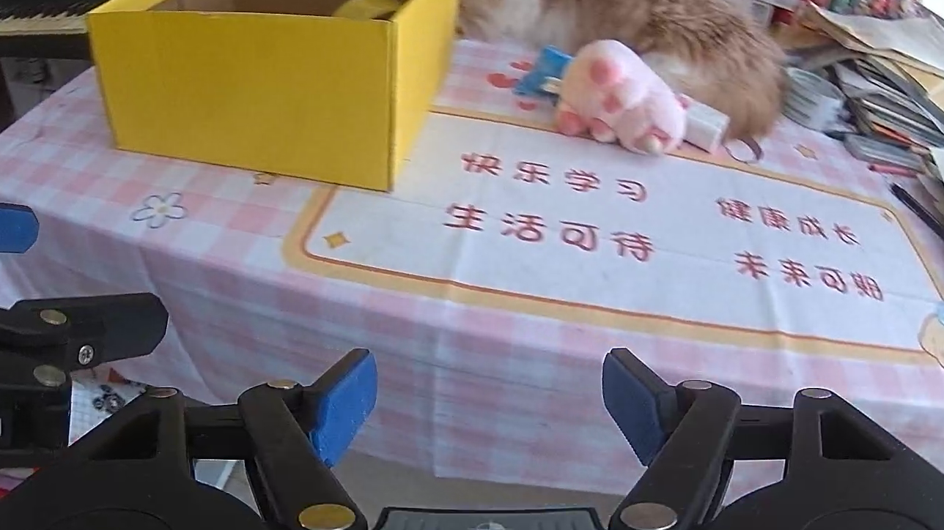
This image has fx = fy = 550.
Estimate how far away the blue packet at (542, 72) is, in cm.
50.8
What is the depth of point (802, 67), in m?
0.641
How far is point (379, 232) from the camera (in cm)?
32.8
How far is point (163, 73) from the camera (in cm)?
31.3
